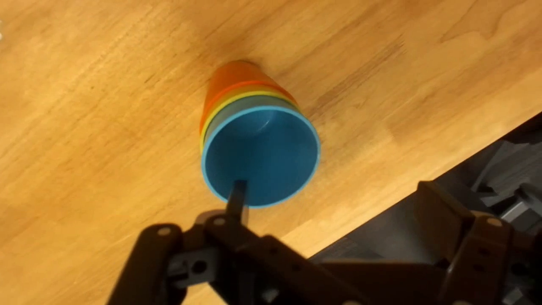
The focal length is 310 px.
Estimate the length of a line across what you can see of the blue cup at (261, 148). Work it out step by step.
Actual span: about 7.5 cm
Edges: (253, 207), (269, 96)
Span in the image = sqrt((269 - 253)^2 + (207 - 96)^2) = 112 px
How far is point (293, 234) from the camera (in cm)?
43.8
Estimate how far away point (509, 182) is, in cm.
161.7
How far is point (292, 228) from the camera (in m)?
0.430
